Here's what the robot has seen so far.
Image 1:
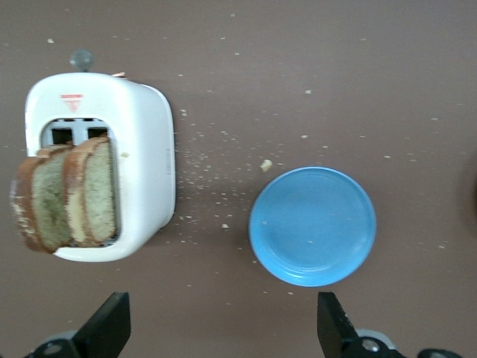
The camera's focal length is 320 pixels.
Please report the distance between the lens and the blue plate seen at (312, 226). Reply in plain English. The camera sees the blue plate seen at (312, 226) at a depth of 521 millimetres.
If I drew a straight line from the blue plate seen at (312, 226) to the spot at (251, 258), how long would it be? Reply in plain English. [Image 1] The distance from the blue plate seen at (312, 226) to the spot at (251, 258) is 115 millimetres.
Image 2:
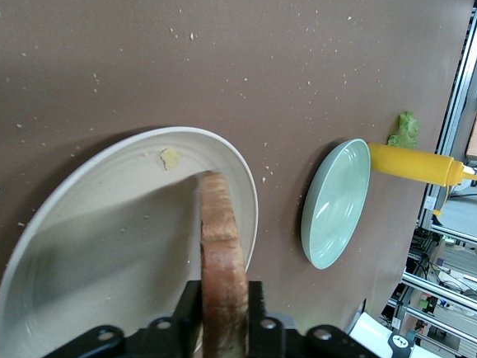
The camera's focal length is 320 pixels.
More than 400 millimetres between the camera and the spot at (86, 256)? Nope
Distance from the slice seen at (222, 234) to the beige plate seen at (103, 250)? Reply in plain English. The Euclidean distance from the beige plate seen at (103, 250) to the slice seen at (222, 234) measures 82 millimetres.
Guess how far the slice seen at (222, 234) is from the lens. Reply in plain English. The distance between the lens and the slice seen at (222, 234) is 174 millimetres.
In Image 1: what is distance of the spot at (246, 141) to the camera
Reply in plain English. The spot at (246, 141) lies at roughly 511 millimetres from the camera.
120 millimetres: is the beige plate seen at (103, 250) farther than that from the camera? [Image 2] Yep
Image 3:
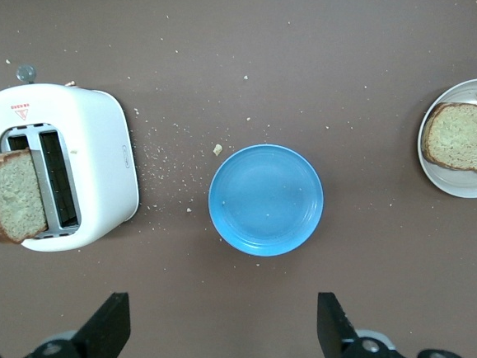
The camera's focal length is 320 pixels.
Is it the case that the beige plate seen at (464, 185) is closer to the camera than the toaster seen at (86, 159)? Nope
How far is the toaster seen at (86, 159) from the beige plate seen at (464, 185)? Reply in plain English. Measured point to point, the toaster seen at (86, 159) and the beige plate seen at (464, 185) are 606 millimetres apart.
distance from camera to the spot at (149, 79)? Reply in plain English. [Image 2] The z-distance from the camera to the spot at (149, 79) is 206 millimetres.
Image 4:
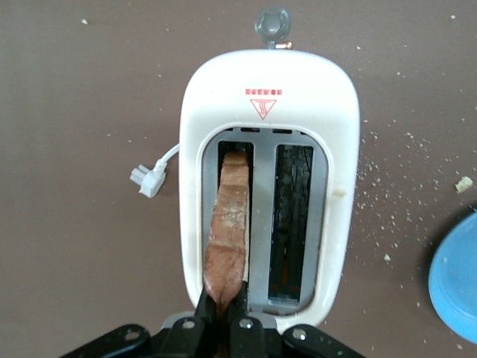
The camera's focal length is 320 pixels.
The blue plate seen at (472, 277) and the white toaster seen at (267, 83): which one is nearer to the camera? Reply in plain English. Of the two, the blue plate seen at (472, 277) and the white toaster seen at (267, 83), the one nearest the camera is the white toaster.
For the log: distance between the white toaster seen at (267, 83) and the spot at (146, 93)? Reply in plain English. The actual distance between the white toaster seen at (267, 83) and the spot at (146, 93) is close to 225 millimetres.
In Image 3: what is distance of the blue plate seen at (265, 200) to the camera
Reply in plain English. The depth at the blue plate seen at (265, 200) is 566 millimetres.
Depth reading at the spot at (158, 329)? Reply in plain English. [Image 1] The spot at (158, 329) sits 571 millimetres from the camera.
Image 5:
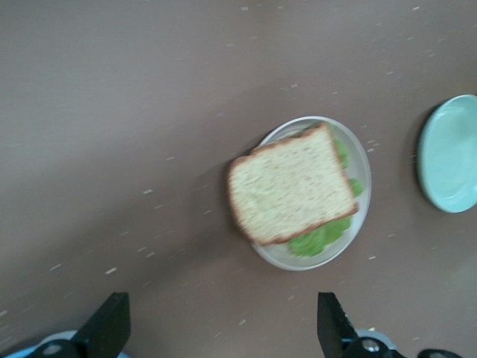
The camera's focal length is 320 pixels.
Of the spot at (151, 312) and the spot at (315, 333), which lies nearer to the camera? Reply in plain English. Checking the spot at (151, 312) against the spot at (315, 333), the one with less depth is the spot at (151, 312).
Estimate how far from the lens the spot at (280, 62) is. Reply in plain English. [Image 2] From where the picture was taken, the spot at (280, 62) is about 309 millimetres away.
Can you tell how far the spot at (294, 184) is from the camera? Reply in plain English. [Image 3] Relative to the camera, the spot at (294, 184) sits at a depth of 556 millimetres.
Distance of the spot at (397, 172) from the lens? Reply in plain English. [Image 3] The depth of the spot at (397, 172) is 555 millimetres.
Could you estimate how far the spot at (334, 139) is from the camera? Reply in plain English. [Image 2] The depth of the spot at (334, 139) is 454 millimetres.
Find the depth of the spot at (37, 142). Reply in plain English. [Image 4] From where the picture was taken, the spot at (37, 142) is about 427 millimetres away.
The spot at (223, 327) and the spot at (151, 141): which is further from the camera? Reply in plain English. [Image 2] Depth comparison of the spot at (223, 327) and the spot at (151, 141): the farther is the spot at (151, 141).
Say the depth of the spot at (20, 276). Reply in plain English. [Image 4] Judging by eye, the spot at (20, 276) is 500 millimetres from the camera.
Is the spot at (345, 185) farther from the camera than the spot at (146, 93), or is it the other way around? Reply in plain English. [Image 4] Looking at the spot at (345, 185) and the spot at (146, 93), the one further back is the spot at (146, 93).
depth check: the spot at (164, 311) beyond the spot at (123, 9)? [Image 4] Yep
